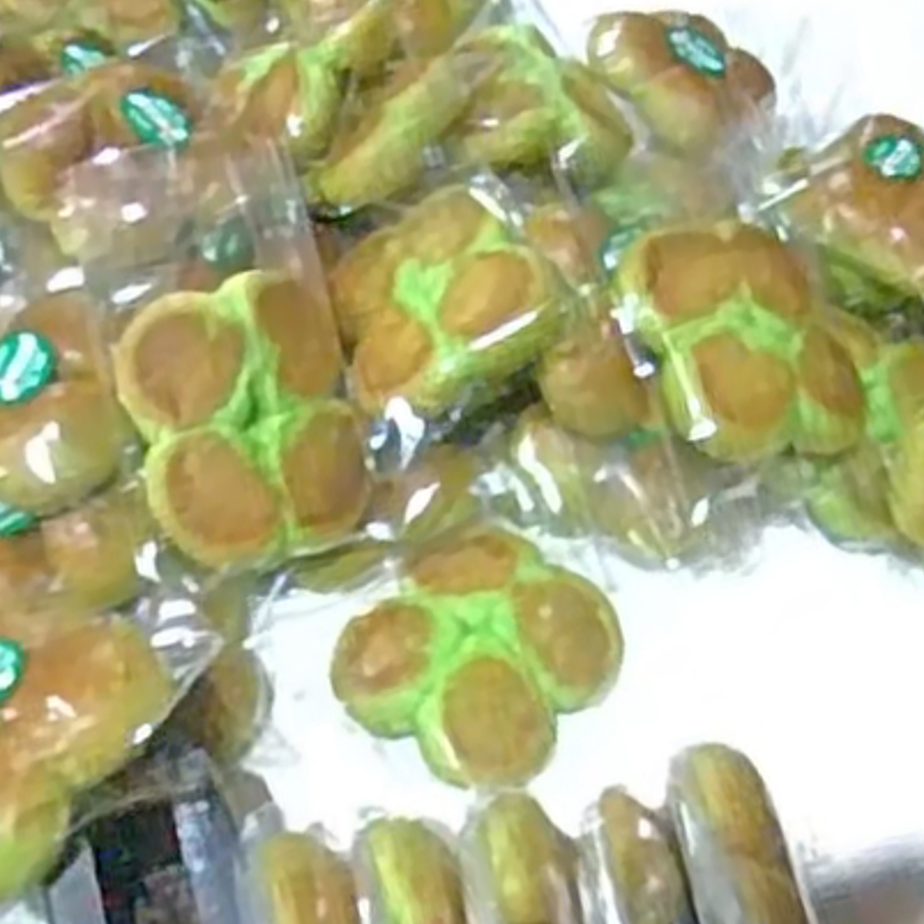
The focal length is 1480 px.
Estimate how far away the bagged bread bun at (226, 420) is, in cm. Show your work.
Endpoints: (185, 289), (262, 568)
Physical span ~ 13.2 cm
Span in pixels = sqrt((262 - 185)**2 + (568 - 289)**2) = 289 px
Depth = focal length * physical span / span in pixels = 1480 * 13.2 / 289 = 67.6 cm
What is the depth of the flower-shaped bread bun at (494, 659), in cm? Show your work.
Endpoints: (533, 544), (371, 735)
Physical span ~ 11.5 cm
Span in pixels = sqrt((533 - 371)**2 + (735 - 544)**2) = 250 px
Depth = focal length * physical span / span in pixels = 1480 * 11.5 / 250 = 68.1 cm
